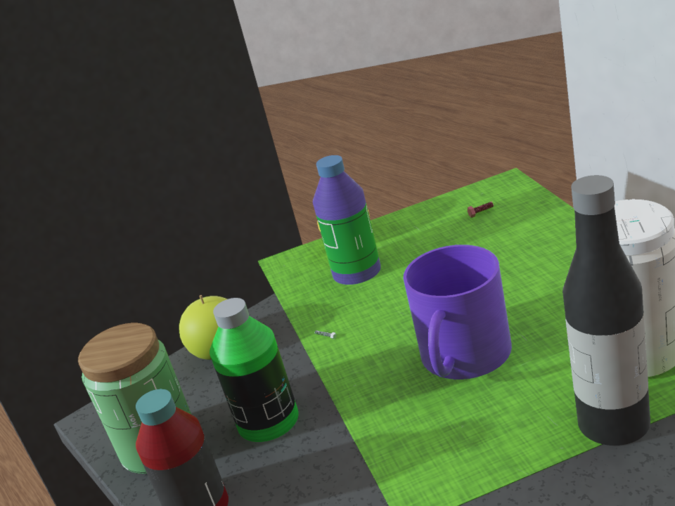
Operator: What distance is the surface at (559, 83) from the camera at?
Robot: 324.7cm
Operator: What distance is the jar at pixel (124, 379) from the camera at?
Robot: 78.2cm
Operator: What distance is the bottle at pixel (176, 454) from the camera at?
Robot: 72.0cm
